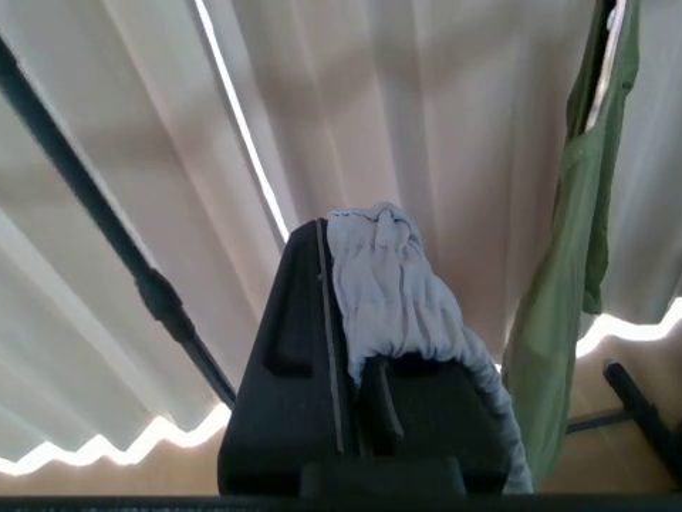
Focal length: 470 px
Question: Give the depth of the spot at [435, 148] relative to the camera.
a. 338.2 cm b. 160.7 cm c. 76.4 cm
Answer: c.

Question: Say whether the spot at [148, 445] sits closer to the lens than the spot at [613, 434] does.
a. Yes b. No
Answer: b.

Question: The spot at [30, 329] is how far from the spot at [613, 434]?
a. 86.6 cm b. 252.2 cm c. 176.6 cm d. 123.7 cm
Answer: d.

